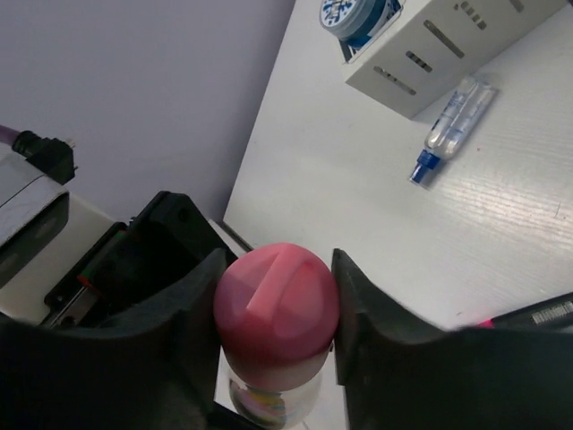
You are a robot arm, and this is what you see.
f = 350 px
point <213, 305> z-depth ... 11 cm.
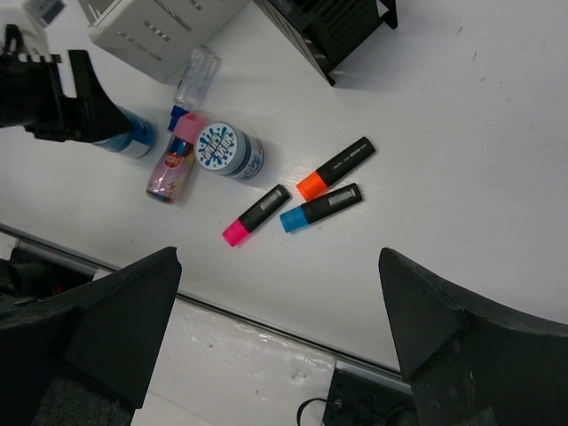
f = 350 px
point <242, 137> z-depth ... 42 cm.
